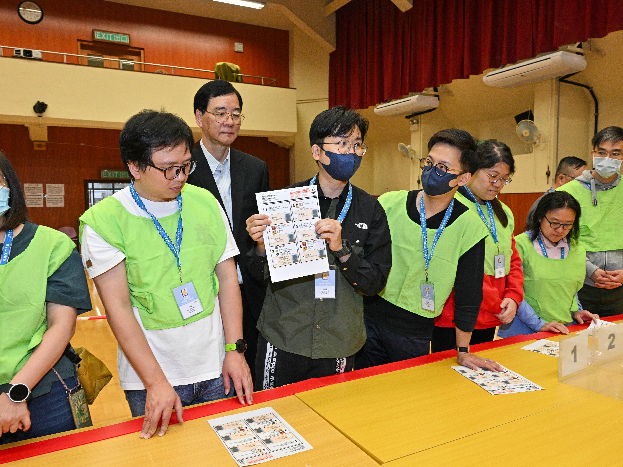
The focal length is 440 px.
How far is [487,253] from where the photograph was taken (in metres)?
2.25

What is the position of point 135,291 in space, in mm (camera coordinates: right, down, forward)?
(-565, 187, 1396)

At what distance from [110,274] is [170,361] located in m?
0.35

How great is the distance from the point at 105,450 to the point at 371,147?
10373 mm

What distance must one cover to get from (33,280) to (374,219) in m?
1.19

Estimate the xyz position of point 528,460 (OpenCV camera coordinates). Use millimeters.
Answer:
(553, 577, 1116)

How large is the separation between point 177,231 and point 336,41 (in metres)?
9.37

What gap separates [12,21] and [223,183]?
947 cm

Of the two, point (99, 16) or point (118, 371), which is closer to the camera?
point (118, 371)

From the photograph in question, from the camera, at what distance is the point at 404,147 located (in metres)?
8.90

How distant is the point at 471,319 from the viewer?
1778mm

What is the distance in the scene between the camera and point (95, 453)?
112 cm

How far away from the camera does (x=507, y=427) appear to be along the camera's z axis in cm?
128

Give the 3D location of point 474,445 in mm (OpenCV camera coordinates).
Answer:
(439, 571, 1180)

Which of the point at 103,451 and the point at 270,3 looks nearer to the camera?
the point at 103,451

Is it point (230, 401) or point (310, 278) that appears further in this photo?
point (310, 278)

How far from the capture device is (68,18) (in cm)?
924

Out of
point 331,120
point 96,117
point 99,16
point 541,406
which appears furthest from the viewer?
point 99,16

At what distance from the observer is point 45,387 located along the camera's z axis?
1.32 m

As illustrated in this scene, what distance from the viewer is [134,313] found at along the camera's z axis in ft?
4.60

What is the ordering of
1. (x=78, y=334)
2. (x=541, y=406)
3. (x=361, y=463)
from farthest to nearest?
1. (x=78, y=334)
2. (x=541, y=406)
3. (x=361, y=463)

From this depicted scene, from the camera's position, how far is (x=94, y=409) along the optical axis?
315 cm

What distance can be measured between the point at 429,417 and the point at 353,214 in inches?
30.2
